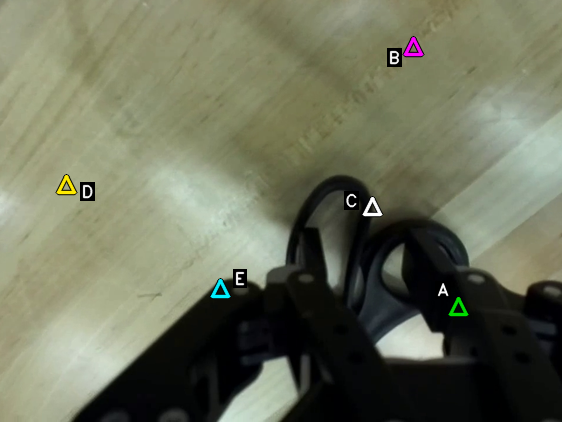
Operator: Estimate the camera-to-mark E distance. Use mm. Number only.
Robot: 118
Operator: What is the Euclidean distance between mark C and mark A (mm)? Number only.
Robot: 62
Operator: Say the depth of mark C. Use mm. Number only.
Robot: 173
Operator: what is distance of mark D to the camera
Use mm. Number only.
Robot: 185
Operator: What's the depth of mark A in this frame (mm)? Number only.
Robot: 120
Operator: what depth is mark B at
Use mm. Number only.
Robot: 157
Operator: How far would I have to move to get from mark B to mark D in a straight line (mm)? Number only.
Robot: 151
